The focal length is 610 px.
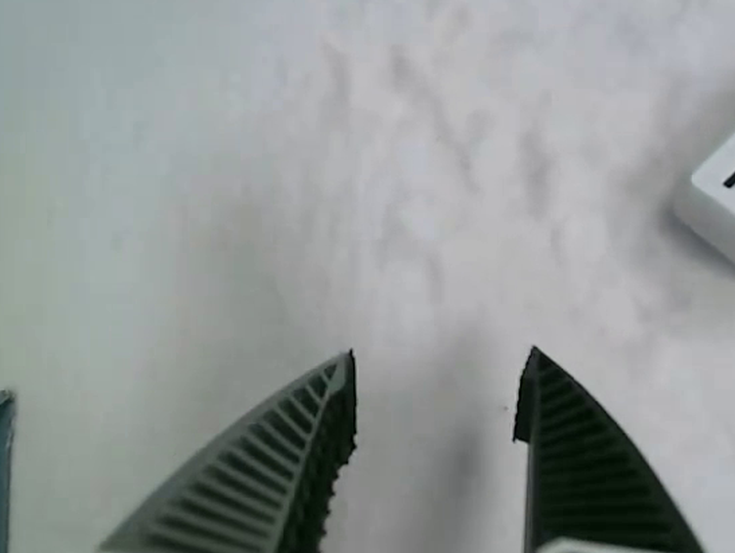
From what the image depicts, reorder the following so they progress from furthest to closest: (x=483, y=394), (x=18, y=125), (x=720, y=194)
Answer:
(x=18, y=125) > (x=483, y=394) > (x=720, y=194)

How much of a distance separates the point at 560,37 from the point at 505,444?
4.26 inches

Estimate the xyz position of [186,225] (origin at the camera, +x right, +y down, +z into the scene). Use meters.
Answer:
(-0.059, -0.017, 0.201)

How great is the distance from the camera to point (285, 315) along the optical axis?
0.582 feet

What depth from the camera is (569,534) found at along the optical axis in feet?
0.271

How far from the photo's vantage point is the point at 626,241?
0.470 ft

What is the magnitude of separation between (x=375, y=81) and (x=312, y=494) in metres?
0.128

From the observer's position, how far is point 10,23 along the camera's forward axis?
0.893 ft

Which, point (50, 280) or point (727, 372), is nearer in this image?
point (727, 372)

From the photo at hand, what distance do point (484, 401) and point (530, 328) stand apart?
2.1cm

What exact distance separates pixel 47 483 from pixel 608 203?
7.41 inches

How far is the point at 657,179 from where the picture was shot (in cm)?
14.4

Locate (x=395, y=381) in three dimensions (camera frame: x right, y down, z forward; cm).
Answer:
(0.7, 2.7, 15.9)

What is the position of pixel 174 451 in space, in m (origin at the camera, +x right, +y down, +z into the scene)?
(-0.057, 0.051, 0.182)

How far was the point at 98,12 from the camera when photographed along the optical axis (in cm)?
24.7

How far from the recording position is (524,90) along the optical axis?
163 mm

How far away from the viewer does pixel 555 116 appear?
0.518 ft

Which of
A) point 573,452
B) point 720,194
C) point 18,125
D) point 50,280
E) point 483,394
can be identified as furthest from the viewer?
point 18,125

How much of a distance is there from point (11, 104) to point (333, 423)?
0.731 feet

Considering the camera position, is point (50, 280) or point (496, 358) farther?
point (50, 280)

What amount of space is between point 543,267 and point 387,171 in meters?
0.053

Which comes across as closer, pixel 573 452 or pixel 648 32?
pixel 573 452

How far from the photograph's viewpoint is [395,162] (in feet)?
0.572
